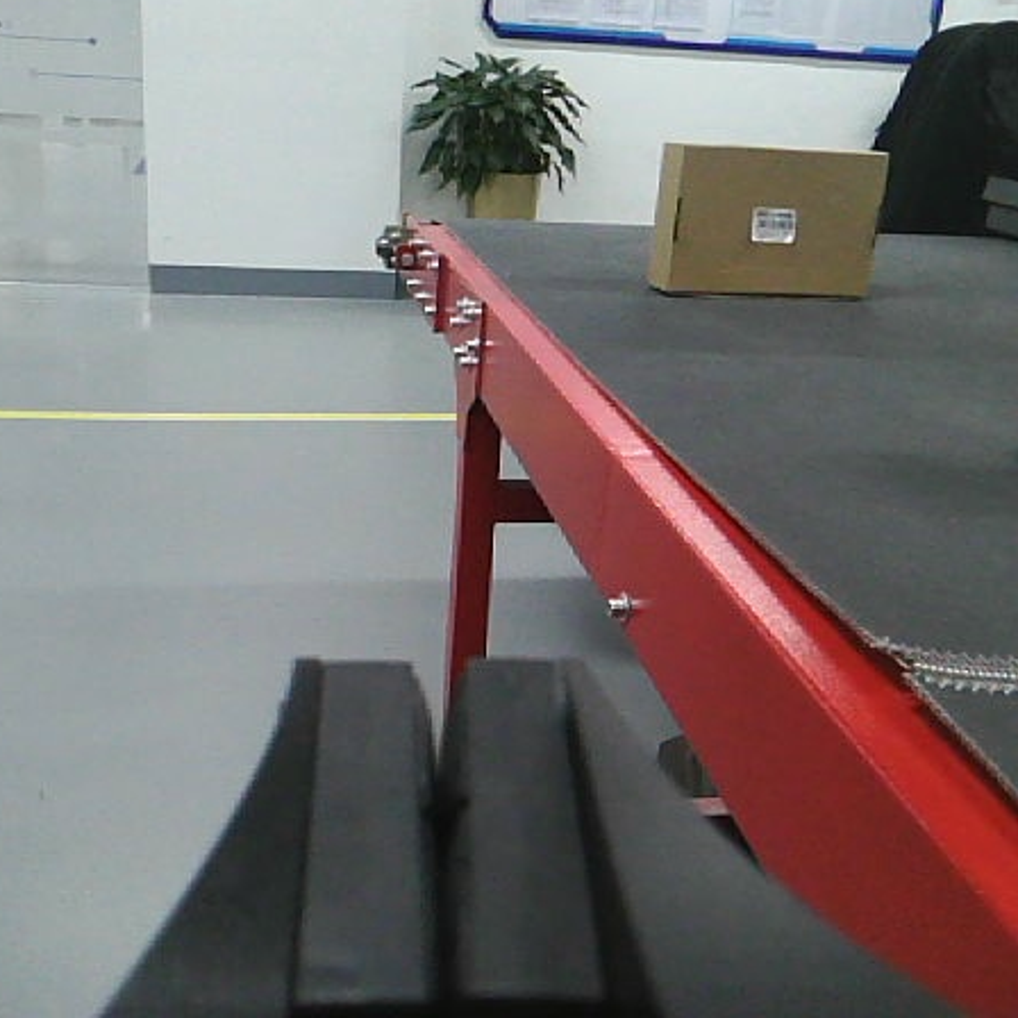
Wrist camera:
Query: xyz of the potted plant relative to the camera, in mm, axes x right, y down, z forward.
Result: (248, -1184, 4188)
